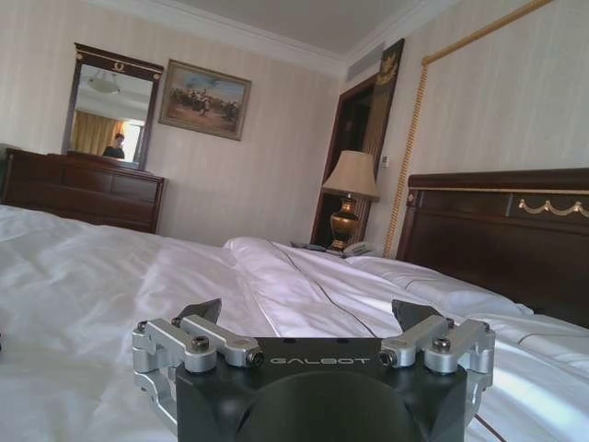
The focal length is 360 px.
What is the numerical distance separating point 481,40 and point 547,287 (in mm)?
1371

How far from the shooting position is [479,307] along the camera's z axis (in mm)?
1316

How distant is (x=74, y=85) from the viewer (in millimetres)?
3189

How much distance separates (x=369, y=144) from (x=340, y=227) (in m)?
0.829

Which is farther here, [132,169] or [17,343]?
[132,169]

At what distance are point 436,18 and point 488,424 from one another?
102.90 inches

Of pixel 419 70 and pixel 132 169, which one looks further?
pixel 132 169

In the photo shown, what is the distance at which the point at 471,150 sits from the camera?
186.3cm

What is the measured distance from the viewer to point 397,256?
222.2 cm

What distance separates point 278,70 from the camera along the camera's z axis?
3710 mm

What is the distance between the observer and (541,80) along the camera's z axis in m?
1.539

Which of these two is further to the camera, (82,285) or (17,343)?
(82,285)

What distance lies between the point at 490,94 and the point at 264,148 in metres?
2.337

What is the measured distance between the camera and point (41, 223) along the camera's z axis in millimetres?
1318

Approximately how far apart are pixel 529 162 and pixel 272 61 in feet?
9.338

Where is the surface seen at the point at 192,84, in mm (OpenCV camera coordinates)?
(-950, -1357, 3491)

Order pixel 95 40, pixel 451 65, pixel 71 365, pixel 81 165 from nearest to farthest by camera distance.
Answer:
pixel 71 365 < pixel 451 65 < pixel 81 165 < pixel 95 40

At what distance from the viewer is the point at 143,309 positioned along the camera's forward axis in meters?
0.722

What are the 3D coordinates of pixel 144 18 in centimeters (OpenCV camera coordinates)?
(-136.7, -191.2, 333.0)

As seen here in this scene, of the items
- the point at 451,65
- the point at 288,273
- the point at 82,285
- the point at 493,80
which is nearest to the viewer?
the point at 82,285

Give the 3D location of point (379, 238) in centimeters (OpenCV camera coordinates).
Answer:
(64.1, 10.4, 258.9)

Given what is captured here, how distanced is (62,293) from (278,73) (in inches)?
136.27

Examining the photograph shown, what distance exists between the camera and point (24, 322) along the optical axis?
577 millimetres
